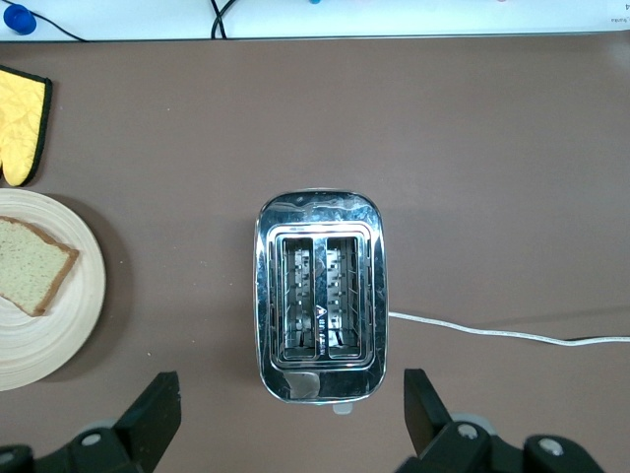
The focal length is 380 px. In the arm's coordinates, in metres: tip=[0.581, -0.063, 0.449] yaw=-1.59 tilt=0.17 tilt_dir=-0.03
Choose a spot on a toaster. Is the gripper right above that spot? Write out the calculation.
Toaster: pixel (321, 295)
Spot straight below the gripper: (306, 297)
Offset right in the image ≈ 0.018 m
Offset up in the image ≈ 0.008 m
Image right, in the arm's axes = (cos(yaw), sin(yaw)) = (cos(-1.59), sin(-1.59)) = (-0.019, -1.000)
Image up, in the arm's axes = (-sin(yaw), cos(yaw)) = (1.000, -0.019)
Move = offset right × image right + offset up × image up = 0.018 × (-0.019, -1.000) + 0.008 × (1.000, -0.019) = (0.008, -0.018) m
Target = tip + move = (0.581, -0.063) + (0.008, -0.018) = (0.589, -0.081) m
Length of the move = √(0.008² + (-0.018)²) = 0.01970 m
Lined up (within 0.02 m)? 0.01970 < 0.02, so yes
